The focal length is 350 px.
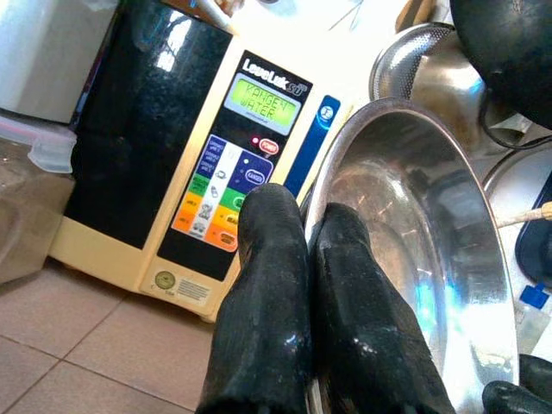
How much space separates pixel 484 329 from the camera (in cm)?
19.2

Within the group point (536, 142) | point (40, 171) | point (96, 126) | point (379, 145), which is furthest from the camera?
point (536, 142)

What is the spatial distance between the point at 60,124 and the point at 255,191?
0.276 meters

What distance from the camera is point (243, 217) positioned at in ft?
0.323

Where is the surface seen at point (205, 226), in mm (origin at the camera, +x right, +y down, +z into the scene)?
(-72, 20, 341)

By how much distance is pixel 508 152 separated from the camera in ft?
1.667

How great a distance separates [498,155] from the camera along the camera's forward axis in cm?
50.2

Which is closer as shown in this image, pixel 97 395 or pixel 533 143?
pixel 97 395

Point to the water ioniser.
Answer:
(216, 155)

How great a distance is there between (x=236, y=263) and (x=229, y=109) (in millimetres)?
152

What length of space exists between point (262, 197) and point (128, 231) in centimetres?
27.3

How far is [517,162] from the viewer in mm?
510

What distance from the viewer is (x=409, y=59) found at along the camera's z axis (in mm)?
475

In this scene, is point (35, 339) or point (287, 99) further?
point (287, 99)

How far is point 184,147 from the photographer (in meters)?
0.329

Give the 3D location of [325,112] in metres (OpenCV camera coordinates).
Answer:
(0.046, -0.092, 0.343)

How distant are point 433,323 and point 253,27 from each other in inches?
11.79

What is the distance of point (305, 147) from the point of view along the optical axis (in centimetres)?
34.6
